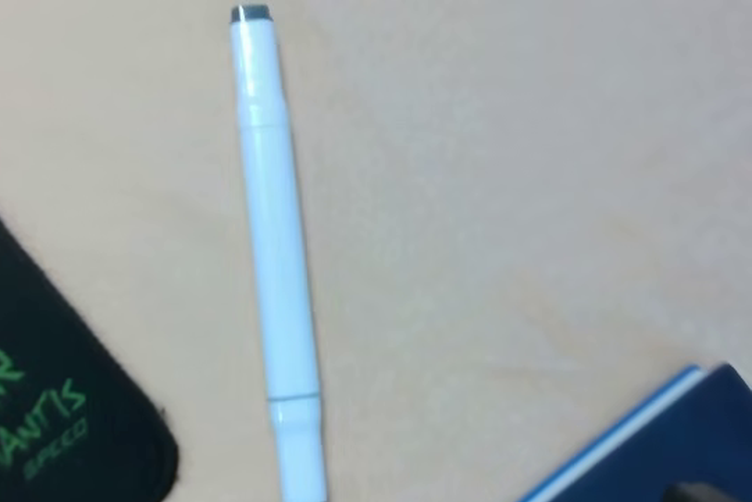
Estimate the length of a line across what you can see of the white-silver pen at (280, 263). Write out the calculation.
Real span ≈ 1.5 cm
Edge pixels: (255, 267), (306, 261)
Apparent span = √((306 - 255)² + (267 - 261)²) = 51 px
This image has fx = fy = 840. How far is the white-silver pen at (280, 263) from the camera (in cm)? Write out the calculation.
Depth = focal length × real span / apparent span = 840 × 1.5 / 51 = 24.7 cm
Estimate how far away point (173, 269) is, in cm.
25.0
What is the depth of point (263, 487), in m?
0.251
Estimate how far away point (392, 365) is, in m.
0.253
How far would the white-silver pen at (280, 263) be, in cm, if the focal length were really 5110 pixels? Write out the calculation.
Depth = focal length × real span / apparent span = 5110 × 1.5 / 51 = 150.3 cm
